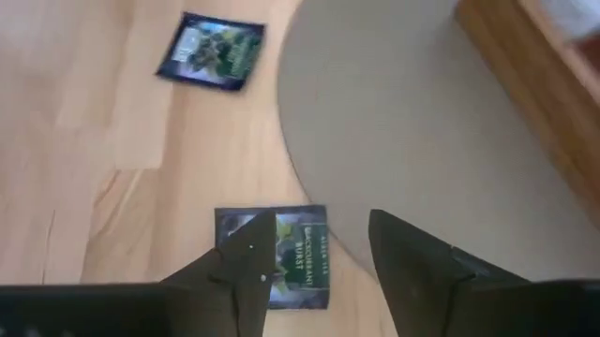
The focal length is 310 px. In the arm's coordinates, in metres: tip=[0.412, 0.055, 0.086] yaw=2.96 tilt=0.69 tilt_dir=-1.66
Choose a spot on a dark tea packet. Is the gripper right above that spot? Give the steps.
Dark tea packet: pixel (209, 60)
Going straight down, the gripper lands at: (324, 245)
Offset right in the image ≈ -0.090 m
Offset up in the image ≈ 0.145 m
Image right, in the arm's axes = (cos(yaw), sin(yaw)) = (cos(2.96), sin(2.96)) = (-0.984, 0.181)
Image up, in the arm's axes = (-sin(yaw), cos(yaw)) = (-0.181, -0.984)
Move = offset right × image right + offset up × image up = -0.090 × (-0.984, 0.181) + 0.145 × (-0.181, -0.984) = (0.062, -0.159) m
New position = tip + move = (0.412, 0.055) + (0.062, -0.159) = (0.474, -0.104) m
Length of the move = √(0.062² + (-0.159)²) = 0.171 m
Lined up (within 0.02 m)? 0.171 ≥ 0.02, so no
